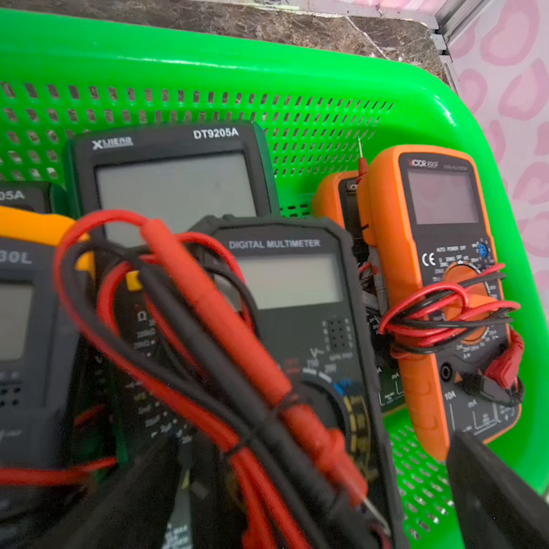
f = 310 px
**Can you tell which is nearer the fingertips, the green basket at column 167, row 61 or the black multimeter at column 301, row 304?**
The black multimeter.

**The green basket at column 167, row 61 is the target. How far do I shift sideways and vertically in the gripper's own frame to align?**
Left by 62 mm / up by 105 mm.

